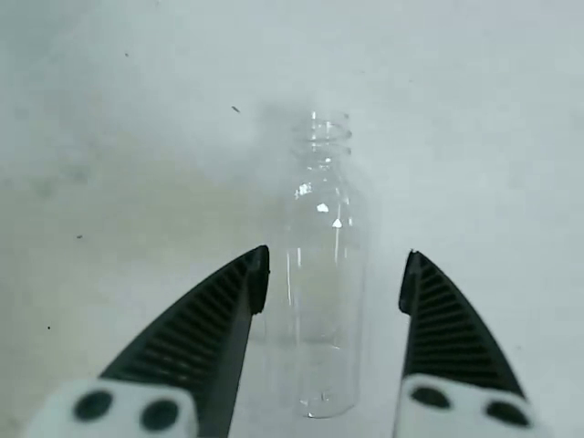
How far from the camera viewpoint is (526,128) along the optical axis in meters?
0.151

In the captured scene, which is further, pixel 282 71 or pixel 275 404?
pixel 275 404

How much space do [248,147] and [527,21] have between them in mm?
106

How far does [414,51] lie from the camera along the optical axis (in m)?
0.143

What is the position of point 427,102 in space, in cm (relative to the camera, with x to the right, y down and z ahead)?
(4.6, -4.2, 14.9)

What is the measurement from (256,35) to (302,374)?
14.8 cm

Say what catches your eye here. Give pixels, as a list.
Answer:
- clear bottle [322,228]

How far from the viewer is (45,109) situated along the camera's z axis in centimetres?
15.4

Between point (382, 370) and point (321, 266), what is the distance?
6.2 cm

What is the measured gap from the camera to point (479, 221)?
0.539 ft

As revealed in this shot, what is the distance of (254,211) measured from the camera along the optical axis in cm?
16.6

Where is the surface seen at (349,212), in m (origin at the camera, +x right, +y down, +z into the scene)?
(0.019, -0.003, 0.165)

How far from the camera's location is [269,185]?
16.2cm

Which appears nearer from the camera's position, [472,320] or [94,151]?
[472,320]

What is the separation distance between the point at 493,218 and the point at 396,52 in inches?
2.94

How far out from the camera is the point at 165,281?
0.585 ft

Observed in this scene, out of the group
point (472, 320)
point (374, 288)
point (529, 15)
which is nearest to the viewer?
point (472, 320)

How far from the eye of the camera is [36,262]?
0.177 meters
